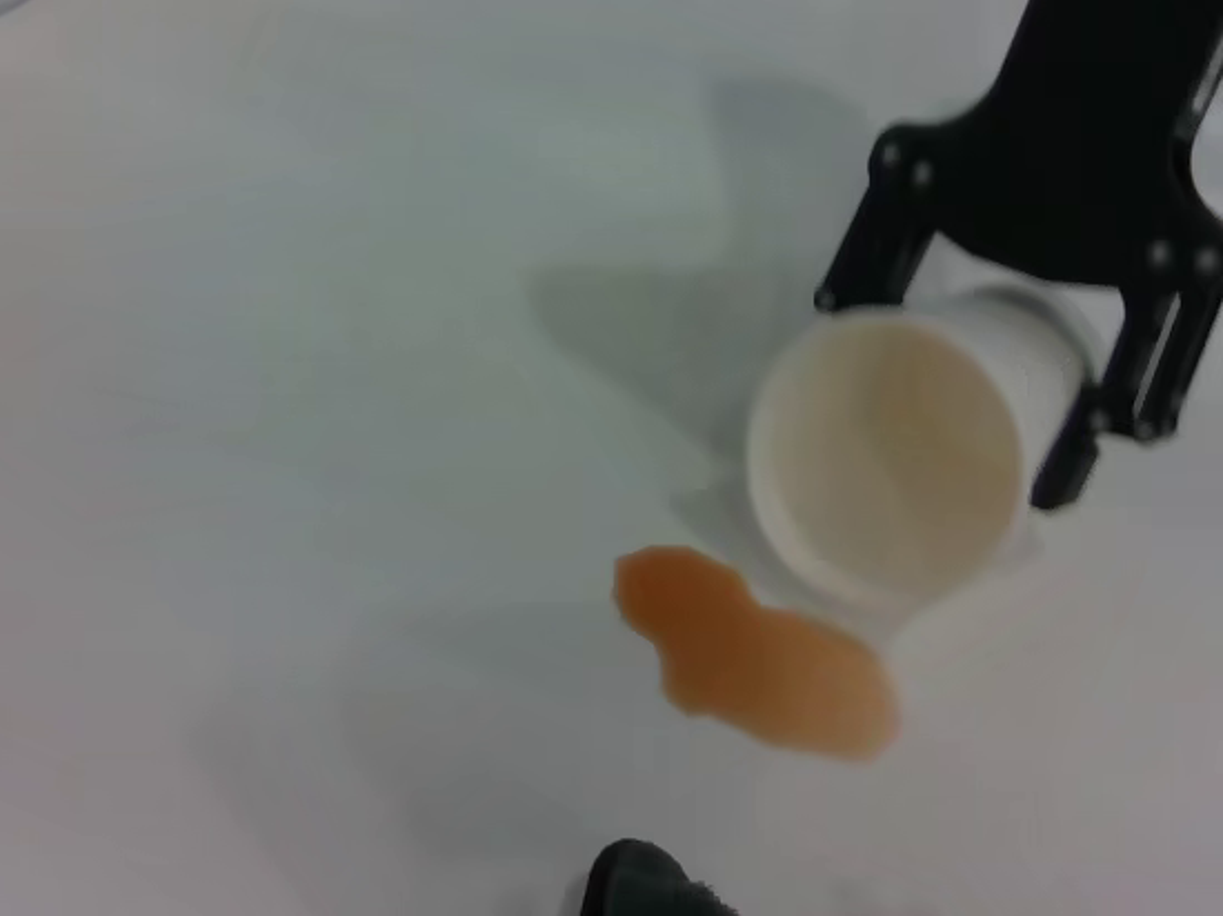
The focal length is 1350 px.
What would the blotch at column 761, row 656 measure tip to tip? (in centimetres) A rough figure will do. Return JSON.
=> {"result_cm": 7}
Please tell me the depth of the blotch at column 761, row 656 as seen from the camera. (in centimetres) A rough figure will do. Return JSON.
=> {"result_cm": 33}
